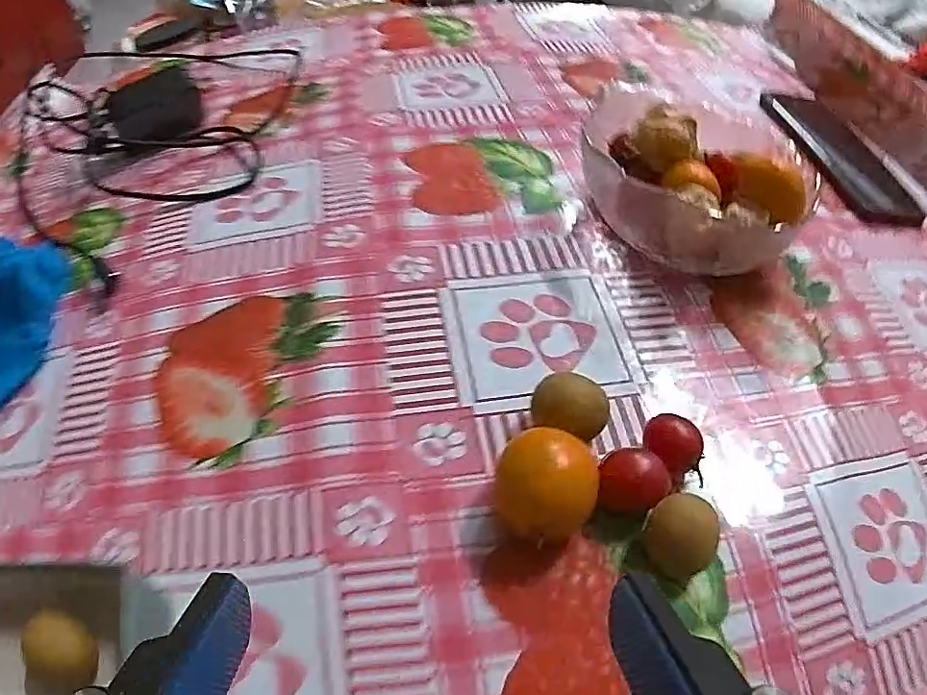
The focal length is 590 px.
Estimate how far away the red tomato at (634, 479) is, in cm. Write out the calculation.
Actual size ≈ 2.2 cm
Endpoints: (633, 514), (636, 448)
Apparent size = √((636 − 633)² + (514 − 448)²) = 66 px
Depth = focal length × actual size / apparent size = 590 × 2.2 / 66 = 19.7 cm
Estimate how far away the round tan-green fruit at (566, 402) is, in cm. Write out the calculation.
Actual size ≈ 2.8 cm
Endpoints: (533, 391), (607, 416)
Apparent size = √((607 − 533)² + (416 − 391)²) = 78 px
Depth = focal length × actual size / apparent size = 590 × 2.8 / 78 = 21.2 cm
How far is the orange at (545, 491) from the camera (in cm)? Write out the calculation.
Actual size ≈ 3.5 cm
Endpoints: (540, 540), (552, 428)
Apparent size = √((552 − 540)² + (540 − 428)²) = 113 px
Depth = focal length × actual size / apparent size = 590 × 3.5 / 113 = 18.3 cm
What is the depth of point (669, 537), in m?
0.172
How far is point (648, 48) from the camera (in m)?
0.422
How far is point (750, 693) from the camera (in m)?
0.073
